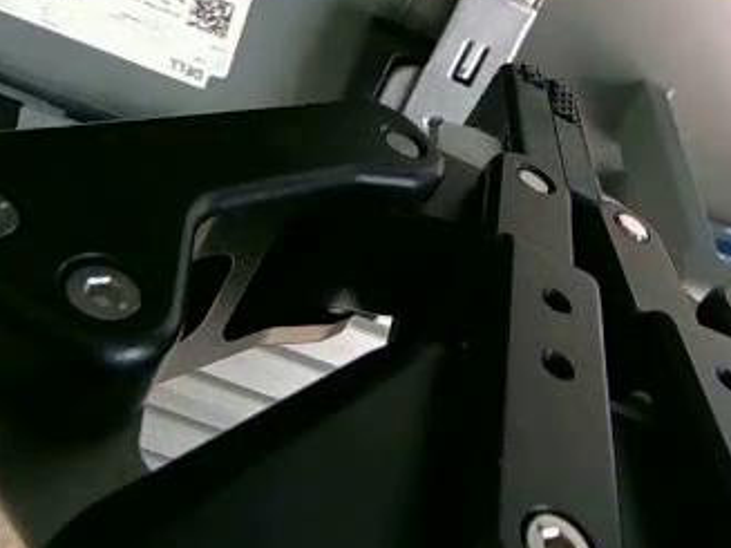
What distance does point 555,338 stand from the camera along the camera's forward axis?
8.8 centimetres

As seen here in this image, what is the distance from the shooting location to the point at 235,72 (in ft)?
0.73

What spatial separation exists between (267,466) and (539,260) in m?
0.04

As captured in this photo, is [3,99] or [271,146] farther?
[3,99]

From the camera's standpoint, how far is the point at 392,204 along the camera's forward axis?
0.363 feet

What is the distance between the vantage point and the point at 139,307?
0.08 m

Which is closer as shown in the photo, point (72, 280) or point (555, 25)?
point (72, 280)

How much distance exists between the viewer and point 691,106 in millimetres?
371

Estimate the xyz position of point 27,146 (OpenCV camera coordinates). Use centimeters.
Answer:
(-3.3, -1.3, 8.9)

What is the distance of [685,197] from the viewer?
30.0 centimetres

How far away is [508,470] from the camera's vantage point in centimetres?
7.1

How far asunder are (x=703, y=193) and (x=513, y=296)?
1.114ft

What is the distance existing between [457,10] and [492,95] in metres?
0.04

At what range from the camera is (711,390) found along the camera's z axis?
0.09m

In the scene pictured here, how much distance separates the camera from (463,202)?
12.0cm

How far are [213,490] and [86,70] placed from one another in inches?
7.20

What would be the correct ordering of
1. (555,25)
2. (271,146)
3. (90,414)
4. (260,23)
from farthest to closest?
(555,25), (260,23), (271,146), (90,414)

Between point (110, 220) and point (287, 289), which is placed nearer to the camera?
point (110, 220)

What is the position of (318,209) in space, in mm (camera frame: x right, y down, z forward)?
(-5, -8, 105)

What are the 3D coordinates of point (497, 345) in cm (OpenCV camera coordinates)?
(1.3, 0.7, 8.6)

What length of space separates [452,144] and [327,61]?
95 millimetres

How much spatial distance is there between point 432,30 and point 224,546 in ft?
0.53

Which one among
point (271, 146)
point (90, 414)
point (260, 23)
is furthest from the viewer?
point (260, 23)
